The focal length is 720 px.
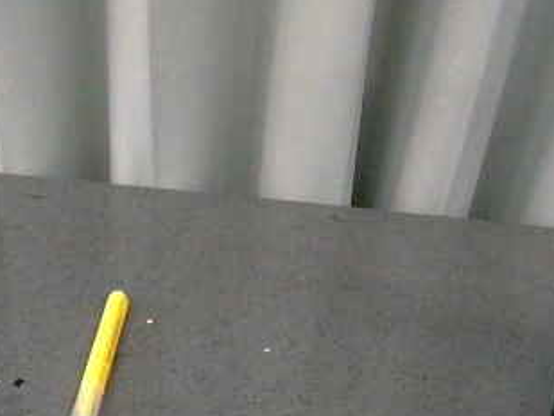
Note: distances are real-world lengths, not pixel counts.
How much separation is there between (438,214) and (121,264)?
0.307 m

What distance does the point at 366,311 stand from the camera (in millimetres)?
546

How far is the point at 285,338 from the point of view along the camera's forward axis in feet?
1.655

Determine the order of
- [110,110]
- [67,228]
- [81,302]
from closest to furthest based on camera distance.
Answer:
[81,302] → [67,228] → [110,110]

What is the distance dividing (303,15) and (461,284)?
0.255m

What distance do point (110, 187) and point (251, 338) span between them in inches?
10.07

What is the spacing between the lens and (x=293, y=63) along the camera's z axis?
62.9 centimetres

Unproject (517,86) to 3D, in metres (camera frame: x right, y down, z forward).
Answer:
(0.213, -0.107, 0.676)

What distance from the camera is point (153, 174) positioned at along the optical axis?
0.673 metres

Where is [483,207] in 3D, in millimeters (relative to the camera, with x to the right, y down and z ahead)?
(201, 0, 737)

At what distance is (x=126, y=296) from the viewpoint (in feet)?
1.725

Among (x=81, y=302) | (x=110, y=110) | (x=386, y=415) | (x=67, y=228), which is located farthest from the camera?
(x=110, y=110)

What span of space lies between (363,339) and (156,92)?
28.1 centimetres

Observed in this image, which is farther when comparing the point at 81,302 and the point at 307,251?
the point at 307,251

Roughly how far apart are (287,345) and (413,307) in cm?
11.4

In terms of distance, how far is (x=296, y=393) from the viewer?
455 millimetres

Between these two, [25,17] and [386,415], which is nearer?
[386,415]

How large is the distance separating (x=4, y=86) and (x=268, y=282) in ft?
0.985

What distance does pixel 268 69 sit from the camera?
0.648 m

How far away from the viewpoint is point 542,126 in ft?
2.264

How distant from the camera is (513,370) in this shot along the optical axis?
50.4cm

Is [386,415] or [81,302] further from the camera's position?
[81,302]

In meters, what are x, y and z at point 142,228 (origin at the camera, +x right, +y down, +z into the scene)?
(-0.118, 0.018, 0.619)
